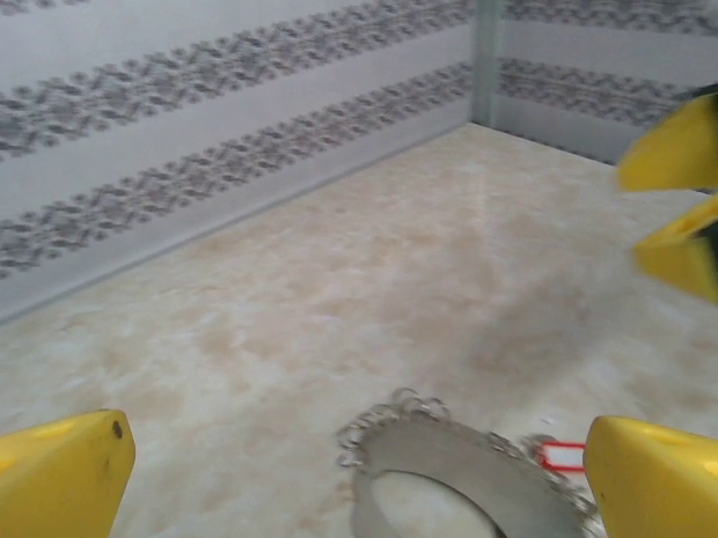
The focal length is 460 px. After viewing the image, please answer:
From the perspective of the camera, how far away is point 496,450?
35.3cm

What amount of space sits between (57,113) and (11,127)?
49 mm

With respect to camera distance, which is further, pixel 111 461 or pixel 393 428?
pixel 393 428

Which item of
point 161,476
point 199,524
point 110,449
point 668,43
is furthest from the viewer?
point 668,43

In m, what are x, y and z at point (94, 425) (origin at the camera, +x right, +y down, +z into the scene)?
(-0.049, 0.029, 0.083)

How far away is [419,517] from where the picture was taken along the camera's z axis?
32.1 centimetres

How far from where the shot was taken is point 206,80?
1.973ft

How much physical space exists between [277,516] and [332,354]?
0.518 ft

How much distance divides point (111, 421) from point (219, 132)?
614 mm

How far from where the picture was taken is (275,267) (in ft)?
1.88

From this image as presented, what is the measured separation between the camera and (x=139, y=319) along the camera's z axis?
1.716 ft

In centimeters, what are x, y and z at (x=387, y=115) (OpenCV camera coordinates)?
(5.0, -27.2, 80.5)

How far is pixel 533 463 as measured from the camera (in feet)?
1.12

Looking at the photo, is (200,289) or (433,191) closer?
(200,289)

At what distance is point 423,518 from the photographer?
320 mm

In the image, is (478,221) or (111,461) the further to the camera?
(478,221)

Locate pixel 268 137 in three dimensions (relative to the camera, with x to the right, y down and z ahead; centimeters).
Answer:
(-13.8, -20.0, 68.8)

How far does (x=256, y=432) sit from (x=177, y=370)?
120mm

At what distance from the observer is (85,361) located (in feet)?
1.57

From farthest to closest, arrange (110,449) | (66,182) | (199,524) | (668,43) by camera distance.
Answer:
(668,43) → (66,182) → (199,524) → (110,449)

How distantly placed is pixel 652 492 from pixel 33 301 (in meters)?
0.68

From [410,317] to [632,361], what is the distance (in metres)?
0.21

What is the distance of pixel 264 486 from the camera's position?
35.1 centimetres
